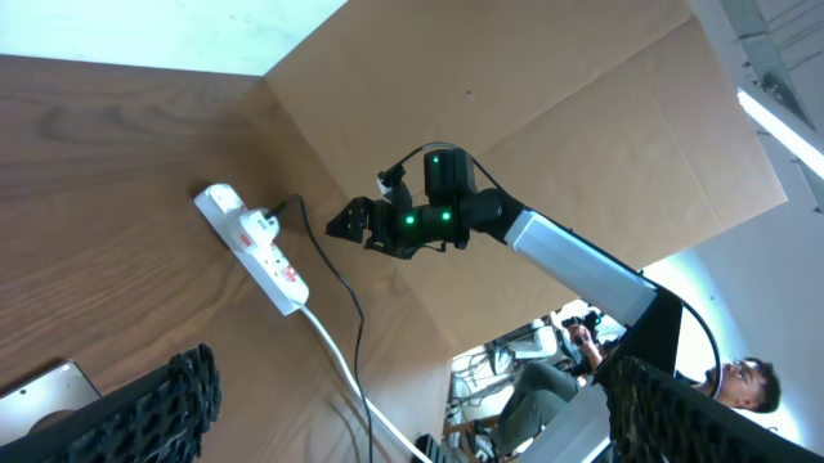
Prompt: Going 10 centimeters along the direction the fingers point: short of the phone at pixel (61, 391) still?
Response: Yes

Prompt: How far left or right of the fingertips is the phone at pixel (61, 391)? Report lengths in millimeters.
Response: 272 left

